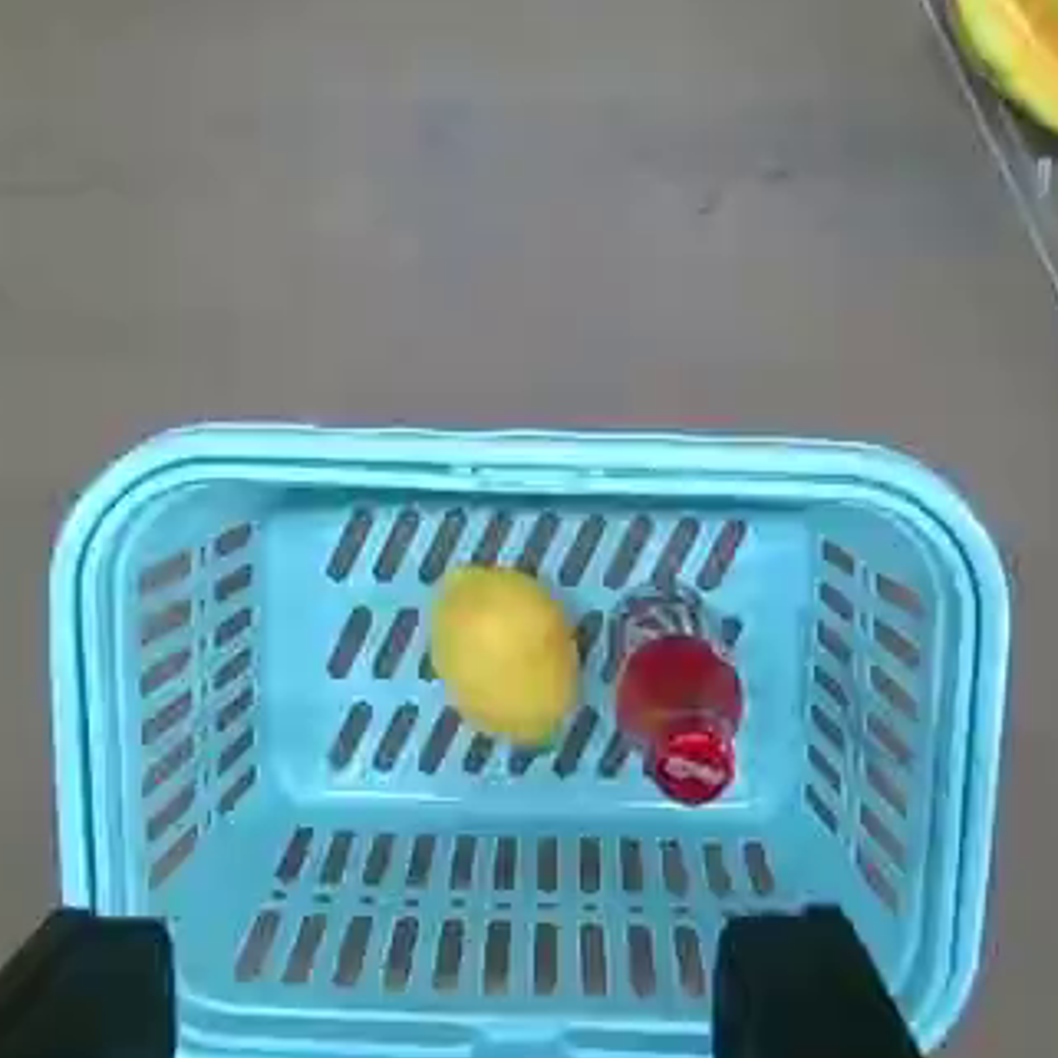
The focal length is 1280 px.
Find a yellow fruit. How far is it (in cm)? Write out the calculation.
Location: (499, 637)
Opposite edges: (505, 568), (505, 736)
Size in pixels = 736 - 568 = 168 px
Physical size ~ 7.4 cm
Depth = focal length * physical size / size in pixels = 1280 * 7.4 / 168 = 56.4 cm
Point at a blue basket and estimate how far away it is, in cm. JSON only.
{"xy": [403, 898], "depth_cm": 54.7}
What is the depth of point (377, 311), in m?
0.59
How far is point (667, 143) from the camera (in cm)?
57.3
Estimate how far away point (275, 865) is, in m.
0.57
